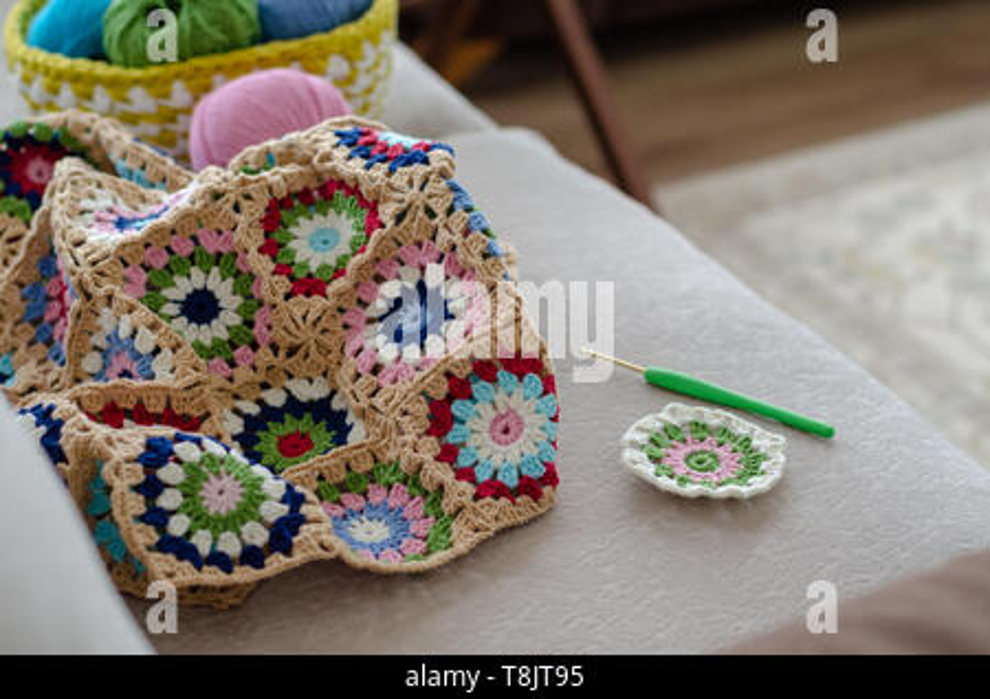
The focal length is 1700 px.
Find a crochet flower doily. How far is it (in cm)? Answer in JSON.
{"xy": [702, 453], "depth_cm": 91.9}
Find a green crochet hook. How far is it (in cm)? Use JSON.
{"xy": [720, 396], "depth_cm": 95.2}
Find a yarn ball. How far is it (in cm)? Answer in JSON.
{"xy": [258, 113], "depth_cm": 106.1}
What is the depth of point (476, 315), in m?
0.889
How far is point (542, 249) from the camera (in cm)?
108.9
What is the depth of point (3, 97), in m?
1.245
